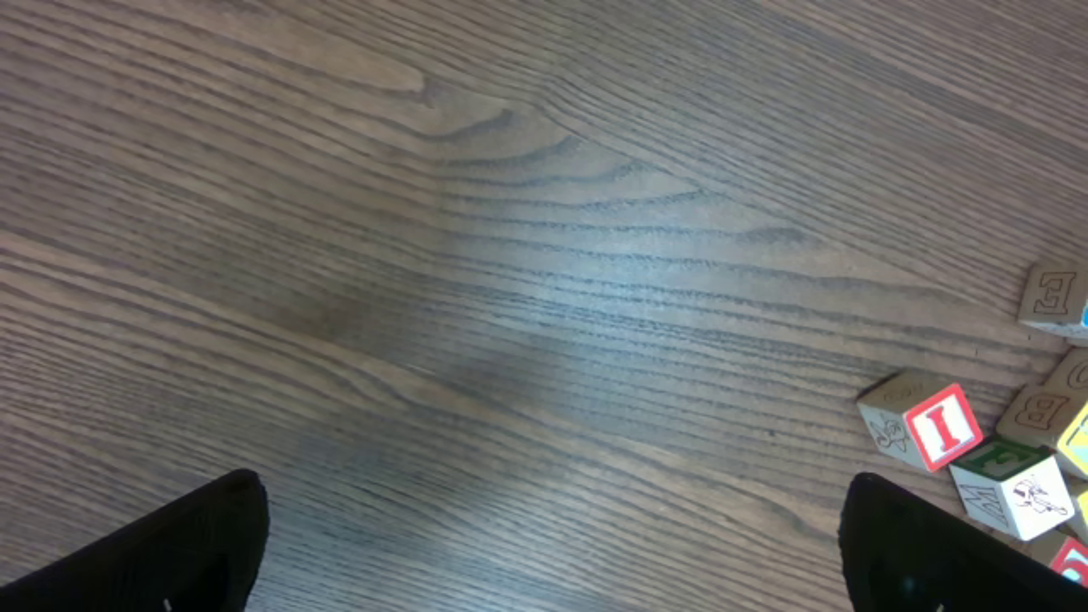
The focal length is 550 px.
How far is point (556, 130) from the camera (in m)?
0.24
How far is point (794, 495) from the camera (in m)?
0.26
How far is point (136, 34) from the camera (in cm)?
22.3
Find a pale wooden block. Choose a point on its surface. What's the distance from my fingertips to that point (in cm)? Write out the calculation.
Where the fingertips would meet: pixel (540, 503), depth ≈ 9.5 cm
Pale wooden block: pixel (915, 408), depth ≈ 23.5 cm
Forward = object depth - fingertip depth = 23.5 - 9.5 = 14.0 cm
Right of the fingertips ≈ 16.0 cm
Down from the fingertips ≈ 1.0 cm
Total distance = √(forward² + right² + down²) = √(14.0² + 16.0² + 1.0²) = 21.3 cm
